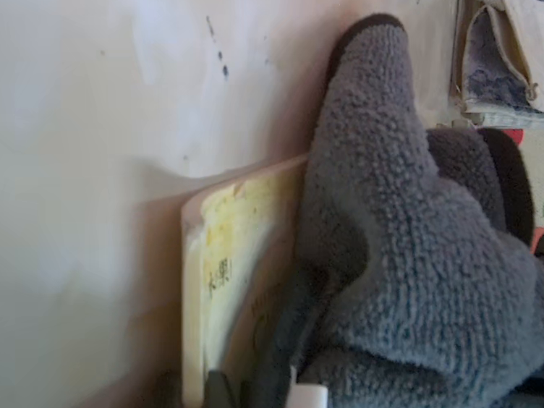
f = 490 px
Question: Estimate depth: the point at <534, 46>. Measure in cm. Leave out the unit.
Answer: 41.3

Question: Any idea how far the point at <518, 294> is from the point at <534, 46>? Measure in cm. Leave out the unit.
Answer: 36.9

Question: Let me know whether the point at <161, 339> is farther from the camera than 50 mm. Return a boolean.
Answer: True

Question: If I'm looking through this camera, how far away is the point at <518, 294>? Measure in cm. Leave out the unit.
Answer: 10.8

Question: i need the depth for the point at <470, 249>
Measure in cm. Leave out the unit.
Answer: 10.7

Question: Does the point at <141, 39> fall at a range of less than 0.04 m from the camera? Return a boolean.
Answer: False

